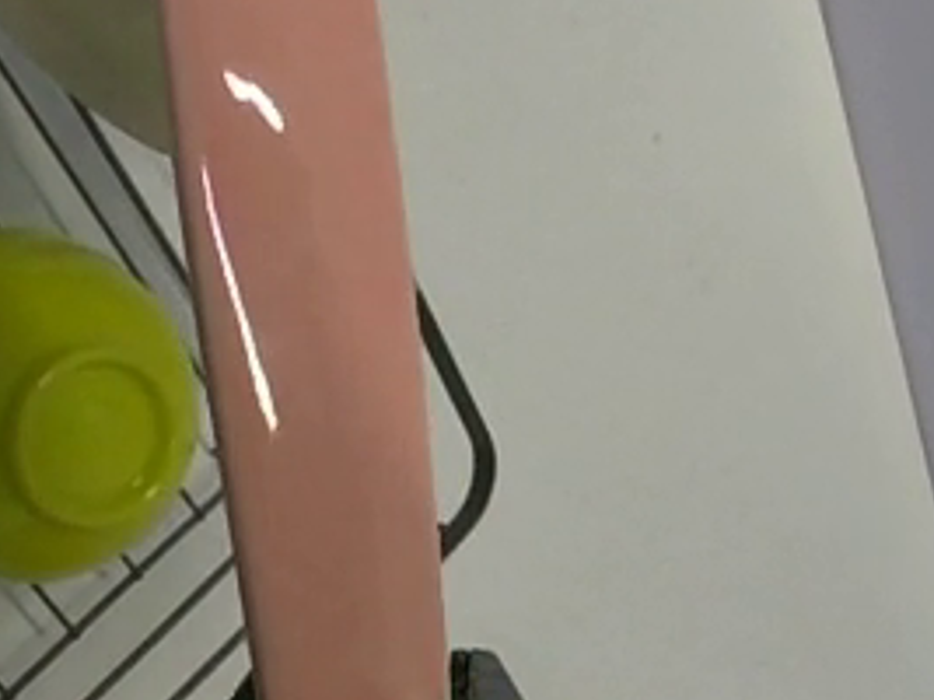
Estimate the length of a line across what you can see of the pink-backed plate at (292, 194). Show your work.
True size ≈ 1.5 cm
Edge pixels: (197, 302), (412, 274)
Size in pixels = √((412 - 197)² + (302 - 274)²) = 217 px
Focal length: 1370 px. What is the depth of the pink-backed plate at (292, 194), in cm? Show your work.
Depth = focal length · true size / size in pixels = 1370 · 1.5 / 217 = 9.5 cm
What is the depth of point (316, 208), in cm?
9.4
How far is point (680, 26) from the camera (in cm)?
64.8
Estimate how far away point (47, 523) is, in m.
0.39
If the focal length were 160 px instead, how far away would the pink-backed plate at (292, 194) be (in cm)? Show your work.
Depth = focal length · true size / size in pixels = 160 · 1.5 / 217 = 1.1 cm
